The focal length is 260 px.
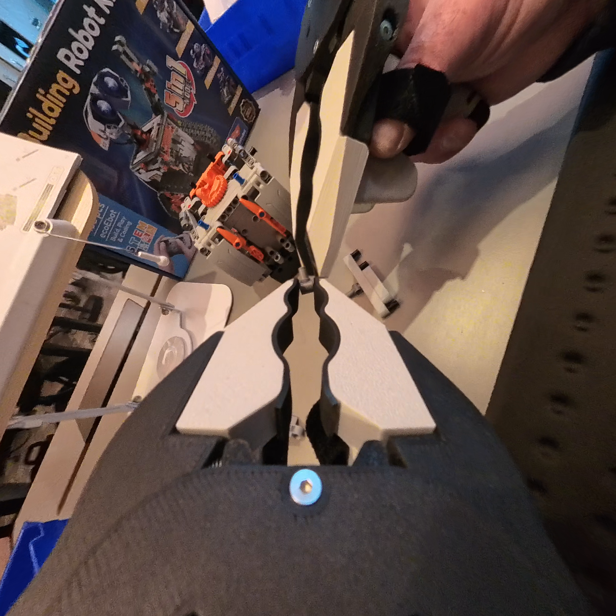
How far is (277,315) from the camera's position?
4.03 inches

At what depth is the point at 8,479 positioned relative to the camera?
2.21 m

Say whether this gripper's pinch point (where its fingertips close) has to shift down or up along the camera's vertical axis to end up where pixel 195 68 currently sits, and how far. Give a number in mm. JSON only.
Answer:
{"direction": "up", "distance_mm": 306}

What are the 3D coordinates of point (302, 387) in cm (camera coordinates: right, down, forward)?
(-0.5, 7.3, 23.6)

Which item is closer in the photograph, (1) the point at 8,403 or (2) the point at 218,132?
(1) the point at 8,403

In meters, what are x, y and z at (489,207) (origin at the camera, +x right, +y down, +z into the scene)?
(0.134, -0.074, 0.190)

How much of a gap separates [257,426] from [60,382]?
7.798 ft

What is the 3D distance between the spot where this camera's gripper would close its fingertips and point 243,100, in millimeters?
416

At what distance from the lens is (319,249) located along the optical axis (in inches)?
5.31

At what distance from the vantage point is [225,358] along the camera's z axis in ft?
0.27

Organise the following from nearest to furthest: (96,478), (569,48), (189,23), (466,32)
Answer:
(96,478)
(466,32)
(569,48)
(189,23)

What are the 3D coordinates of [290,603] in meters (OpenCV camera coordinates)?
(-0.003, 0.042, 0.037)

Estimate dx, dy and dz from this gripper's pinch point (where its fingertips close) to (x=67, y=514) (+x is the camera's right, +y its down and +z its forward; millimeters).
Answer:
(-387, 347, 264)

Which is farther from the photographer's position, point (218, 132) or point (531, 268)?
point (218, 132)

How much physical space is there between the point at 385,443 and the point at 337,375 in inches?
0.86

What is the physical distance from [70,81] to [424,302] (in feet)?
1.36

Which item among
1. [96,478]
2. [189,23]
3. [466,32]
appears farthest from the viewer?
[189,23]

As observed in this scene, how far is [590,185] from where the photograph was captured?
5.71 inches

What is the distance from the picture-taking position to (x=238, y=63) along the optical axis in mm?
419

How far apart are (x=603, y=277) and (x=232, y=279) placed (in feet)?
1.08

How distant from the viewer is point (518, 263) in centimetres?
17.0

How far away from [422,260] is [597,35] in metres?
0.14

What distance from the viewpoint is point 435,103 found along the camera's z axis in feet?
0.38

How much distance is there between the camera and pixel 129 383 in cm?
42.3

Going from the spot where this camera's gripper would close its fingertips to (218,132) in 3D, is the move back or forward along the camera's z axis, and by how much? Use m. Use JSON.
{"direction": "forward", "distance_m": 0.242}

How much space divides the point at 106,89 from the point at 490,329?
448 millimetres

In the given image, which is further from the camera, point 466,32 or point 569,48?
point 569,48
